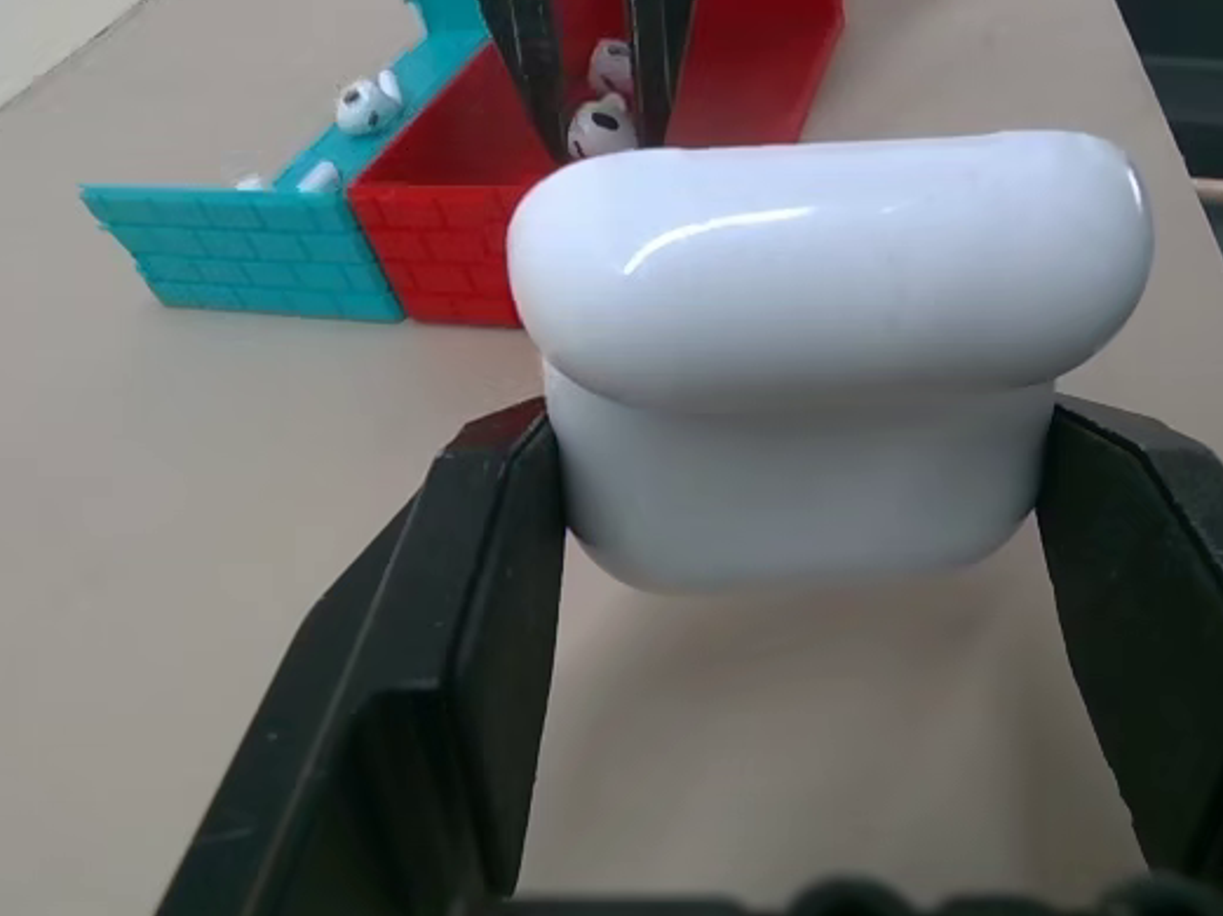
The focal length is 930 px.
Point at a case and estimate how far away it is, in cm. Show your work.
Position in the image: (827, 351)
Endpoints: (546, 377), (1102, 348)
Size in pixels = sqrt((1102 - 546)**2 + (377 - 348)**2) = 557 px
Actual size ~ 4.6 cm
Depth = focal length * actual size / size in pixels = 930 * 4.6 / 557 = 7.7 cm
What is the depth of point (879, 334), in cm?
7.0
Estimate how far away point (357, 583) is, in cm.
6.8
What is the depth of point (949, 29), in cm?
25.9
